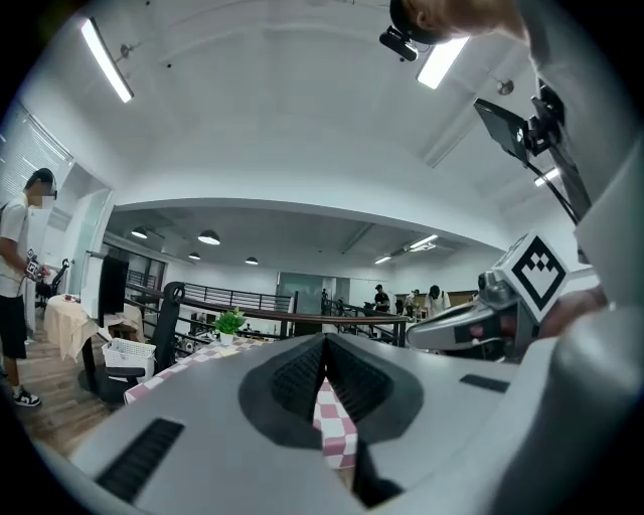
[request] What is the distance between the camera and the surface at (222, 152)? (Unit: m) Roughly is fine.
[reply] 1.7 meters.
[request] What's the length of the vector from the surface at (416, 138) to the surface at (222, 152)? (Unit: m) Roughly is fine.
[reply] 3.0 meters.
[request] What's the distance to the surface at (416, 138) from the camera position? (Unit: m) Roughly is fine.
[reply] 1.9 meters.
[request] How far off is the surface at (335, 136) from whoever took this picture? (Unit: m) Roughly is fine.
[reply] 1.9 meters.
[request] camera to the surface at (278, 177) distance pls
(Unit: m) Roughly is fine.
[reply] 1.7 meters.
